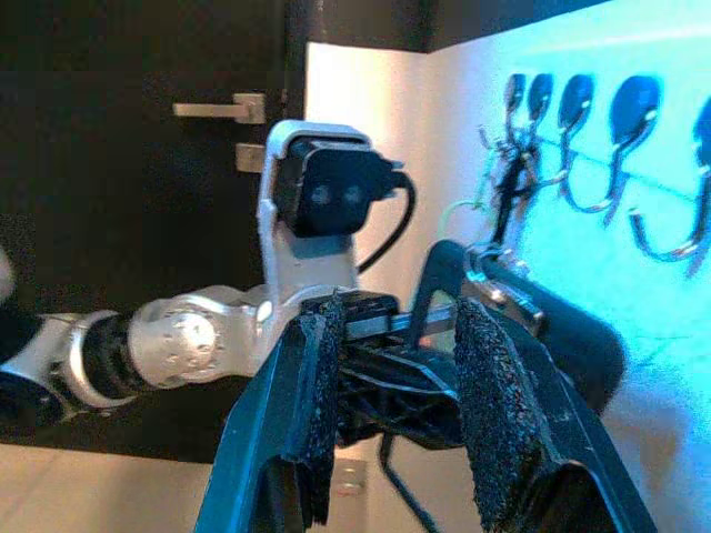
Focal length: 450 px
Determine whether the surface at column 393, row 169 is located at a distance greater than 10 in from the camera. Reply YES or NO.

NO.

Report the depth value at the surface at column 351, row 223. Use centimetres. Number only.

19.6

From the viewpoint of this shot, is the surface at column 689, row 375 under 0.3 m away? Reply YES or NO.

YES.

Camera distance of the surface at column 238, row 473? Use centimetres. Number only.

6.5

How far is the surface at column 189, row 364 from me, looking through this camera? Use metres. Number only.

0.248

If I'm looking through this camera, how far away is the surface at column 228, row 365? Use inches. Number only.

9.8

